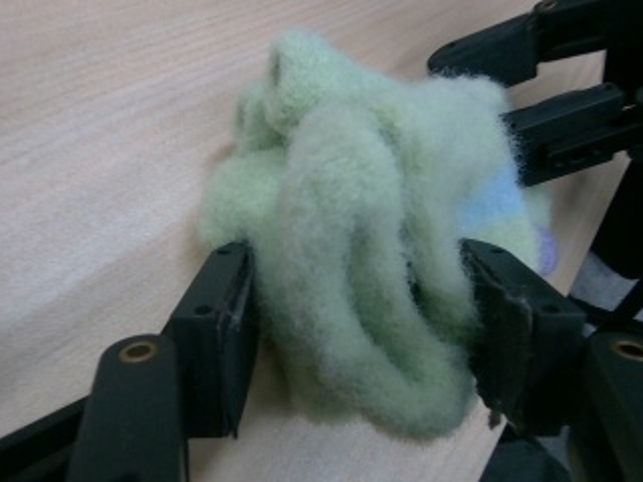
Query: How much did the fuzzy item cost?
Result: Can't tell from the photo.
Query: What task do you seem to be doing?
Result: Handling or folding a soft fabric item.
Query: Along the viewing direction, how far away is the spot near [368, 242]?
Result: ~7.2 centimetres
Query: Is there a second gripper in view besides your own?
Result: Yes, another black gripper is visible at the upper right.
